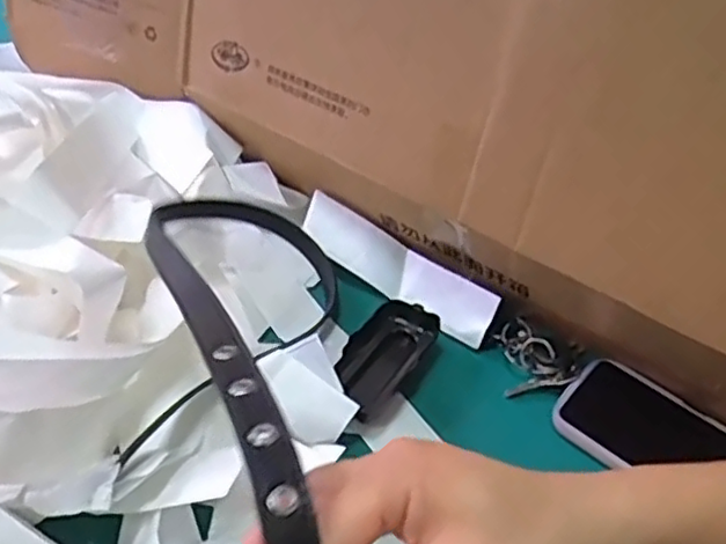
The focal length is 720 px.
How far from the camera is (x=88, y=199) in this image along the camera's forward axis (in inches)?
22.22

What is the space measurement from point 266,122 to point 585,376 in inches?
13.44

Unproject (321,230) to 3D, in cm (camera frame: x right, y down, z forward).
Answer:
(-3.6, -3.6, 63.1)

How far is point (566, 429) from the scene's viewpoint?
51.0 cm

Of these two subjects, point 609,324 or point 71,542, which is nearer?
point 71,542

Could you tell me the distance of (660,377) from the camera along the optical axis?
531 mm

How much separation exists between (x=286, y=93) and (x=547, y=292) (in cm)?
27.1

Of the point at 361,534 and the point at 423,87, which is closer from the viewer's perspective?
the point at 361,534

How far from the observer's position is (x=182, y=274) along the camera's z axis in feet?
1.36

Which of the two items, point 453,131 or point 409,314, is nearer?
point 453,131

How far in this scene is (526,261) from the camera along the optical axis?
51.3 cm

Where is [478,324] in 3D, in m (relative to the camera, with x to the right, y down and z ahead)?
(0.093, 0.042, 0.570)

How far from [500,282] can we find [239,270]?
0.711ft

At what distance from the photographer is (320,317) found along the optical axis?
0.60m

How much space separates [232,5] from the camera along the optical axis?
61.4 centimetres

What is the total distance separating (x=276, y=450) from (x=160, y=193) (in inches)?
18.11

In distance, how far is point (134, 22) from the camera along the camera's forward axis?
0.68 metres

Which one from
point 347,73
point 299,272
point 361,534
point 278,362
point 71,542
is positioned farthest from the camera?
point 299,272

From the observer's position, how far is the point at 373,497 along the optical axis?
0.25m

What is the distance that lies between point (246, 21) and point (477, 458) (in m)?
0.47

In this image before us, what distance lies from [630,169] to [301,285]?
28.6cm

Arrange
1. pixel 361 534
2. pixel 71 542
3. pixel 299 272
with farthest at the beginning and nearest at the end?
pixel 299 272, pixel 71 542, pixel 361 534

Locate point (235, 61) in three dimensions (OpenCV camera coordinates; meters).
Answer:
(-0.111, -0.183, 0.631)
